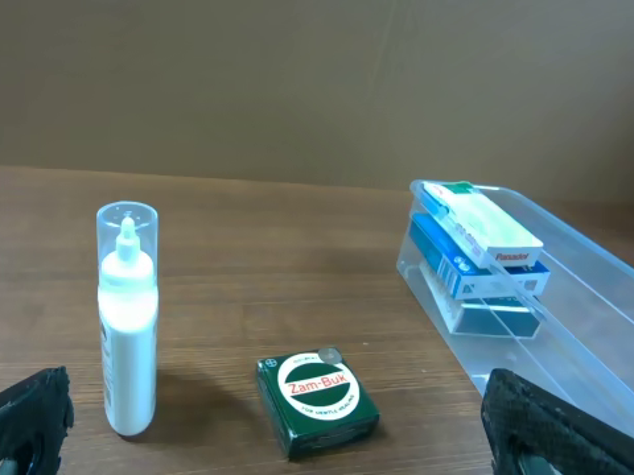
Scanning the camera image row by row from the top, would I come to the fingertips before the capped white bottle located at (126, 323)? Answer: no
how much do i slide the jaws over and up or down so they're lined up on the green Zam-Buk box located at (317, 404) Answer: 24 mm to the right, 143 mm down
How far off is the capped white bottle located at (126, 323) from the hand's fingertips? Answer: 139 mm
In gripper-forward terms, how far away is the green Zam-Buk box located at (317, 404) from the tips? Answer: 128 mm
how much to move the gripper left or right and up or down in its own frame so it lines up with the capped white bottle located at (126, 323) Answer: 76 mm to the left, 59 mm down
